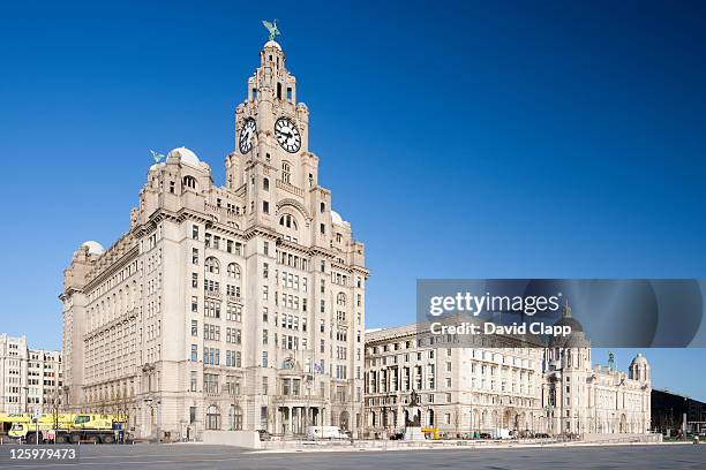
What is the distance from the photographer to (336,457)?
59.3 meters

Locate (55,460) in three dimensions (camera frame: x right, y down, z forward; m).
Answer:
(-20.45, 15.53, 53.22)

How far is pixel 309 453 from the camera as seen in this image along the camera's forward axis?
220ft

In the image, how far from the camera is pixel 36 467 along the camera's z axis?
44.0 metres

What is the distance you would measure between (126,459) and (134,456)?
392cm

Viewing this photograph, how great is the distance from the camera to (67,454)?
60969mm

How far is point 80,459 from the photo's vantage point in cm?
5506

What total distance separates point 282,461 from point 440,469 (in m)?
11.9

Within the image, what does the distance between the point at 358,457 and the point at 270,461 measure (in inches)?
360

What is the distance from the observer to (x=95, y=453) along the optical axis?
6519 centimetres

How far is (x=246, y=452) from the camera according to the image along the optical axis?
224 ft

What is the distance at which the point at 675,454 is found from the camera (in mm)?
78062

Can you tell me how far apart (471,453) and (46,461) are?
126ft

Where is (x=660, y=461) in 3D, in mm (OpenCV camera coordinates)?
(24756, 18254, 62250)

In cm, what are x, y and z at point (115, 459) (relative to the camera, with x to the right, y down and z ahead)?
(-1700, 1609, 5544)

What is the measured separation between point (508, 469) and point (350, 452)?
87.2 ft

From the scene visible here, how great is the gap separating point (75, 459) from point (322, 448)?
27510mm

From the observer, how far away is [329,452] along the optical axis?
7094cm
